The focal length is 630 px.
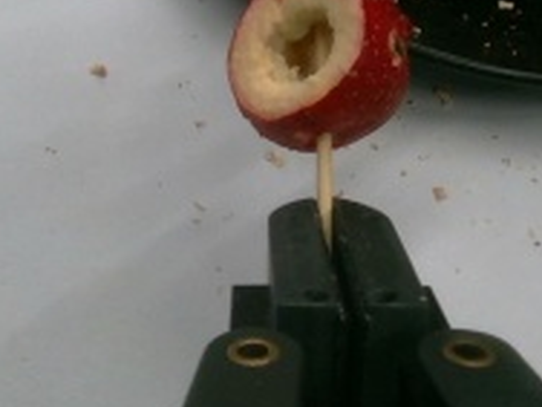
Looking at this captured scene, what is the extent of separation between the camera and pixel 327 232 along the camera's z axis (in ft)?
0.301

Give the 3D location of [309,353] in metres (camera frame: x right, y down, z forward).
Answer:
(0.005, 0.018, 0.076)

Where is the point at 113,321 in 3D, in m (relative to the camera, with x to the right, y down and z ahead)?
(-0.033, 0.025, 0.130)

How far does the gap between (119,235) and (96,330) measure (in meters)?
0.024

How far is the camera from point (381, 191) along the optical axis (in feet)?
0.527

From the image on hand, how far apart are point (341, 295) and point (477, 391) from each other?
25 millimetres

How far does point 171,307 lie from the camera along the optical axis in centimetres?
13.4

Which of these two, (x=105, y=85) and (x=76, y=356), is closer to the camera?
(x=76, y=356)

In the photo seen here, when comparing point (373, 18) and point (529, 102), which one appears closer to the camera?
point (373, 18)

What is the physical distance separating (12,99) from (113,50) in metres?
0.032

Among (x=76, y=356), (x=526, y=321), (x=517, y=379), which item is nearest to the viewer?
(x=517, y=379)

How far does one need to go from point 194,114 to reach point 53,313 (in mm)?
65

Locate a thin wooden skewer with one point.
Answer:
(327, 168)

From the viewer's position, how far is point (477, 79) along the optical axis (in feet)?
0.625

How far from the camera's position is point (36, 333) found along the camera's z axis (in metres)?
0.126

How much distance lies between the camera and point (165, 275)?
0.452 ft

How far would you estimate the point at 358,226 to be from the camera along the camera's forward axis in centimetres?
9.0

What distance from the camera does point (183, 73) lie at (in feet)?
0.572
